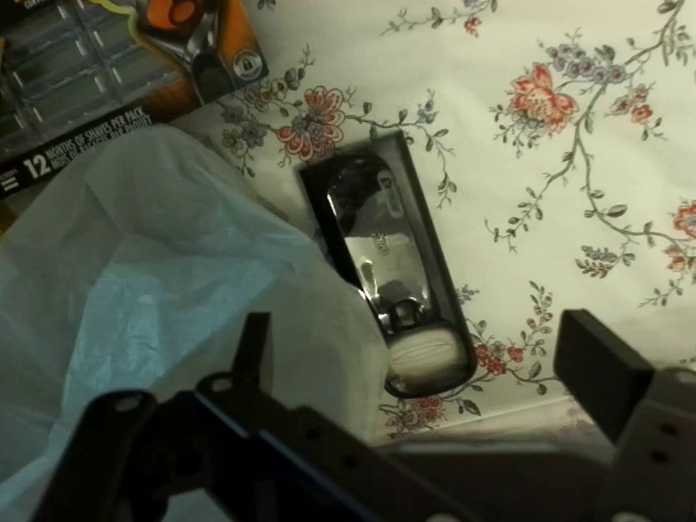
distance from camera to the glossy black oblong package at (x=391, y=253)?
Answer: 290 mm
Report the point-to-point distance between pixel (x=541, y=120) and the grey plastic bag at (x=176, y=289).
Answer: 206 mm
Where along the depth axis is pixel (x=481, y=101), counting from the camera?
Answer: 281 mm
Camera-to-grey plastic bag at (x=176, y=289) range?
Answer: 203 mm
